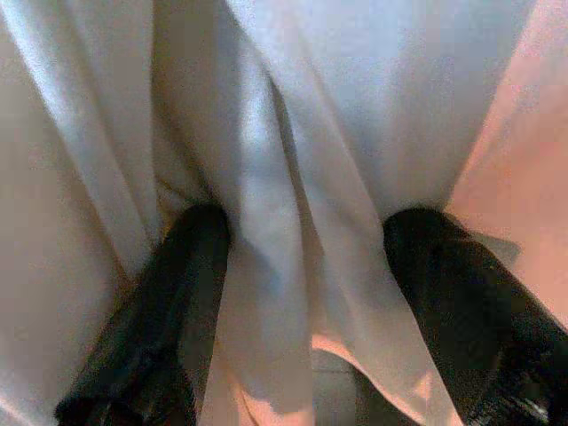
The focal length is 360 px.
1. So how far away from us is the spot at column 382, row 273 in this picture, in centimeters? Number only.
9.3
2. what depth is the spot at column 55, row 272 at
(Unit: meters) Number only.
0.062
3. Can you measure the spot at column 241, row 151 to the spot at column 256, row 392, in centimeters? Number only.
8.3
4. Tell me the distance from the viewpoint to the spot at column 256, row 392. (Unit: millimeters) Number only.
117
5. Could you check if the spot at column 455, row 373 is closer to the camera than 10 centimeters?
yes
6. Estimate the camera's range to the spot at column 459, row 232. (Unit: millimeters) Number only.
74
